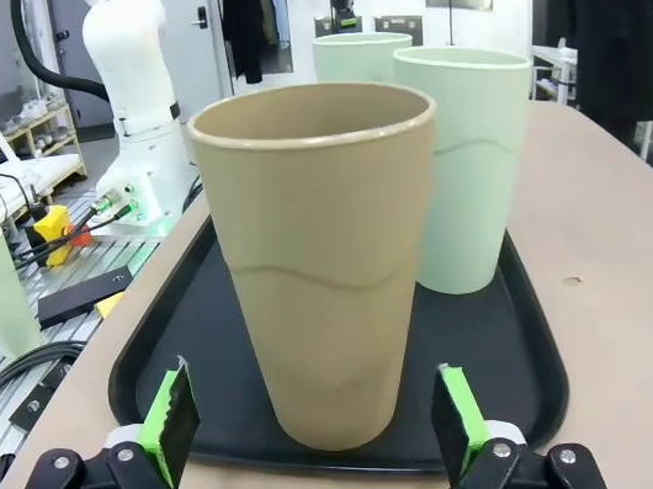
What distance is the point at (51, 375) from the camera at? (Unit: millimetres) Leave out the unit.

426

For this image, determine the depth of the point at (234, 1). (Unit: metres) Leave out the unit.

3.47

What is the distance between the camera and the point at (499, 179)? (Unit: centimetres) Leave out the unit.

25

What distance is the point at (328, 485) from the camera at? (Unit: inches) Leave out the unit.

8

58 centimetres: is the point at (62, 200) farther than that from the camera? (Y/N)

Y

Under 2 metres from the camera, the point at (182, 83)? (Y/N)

N

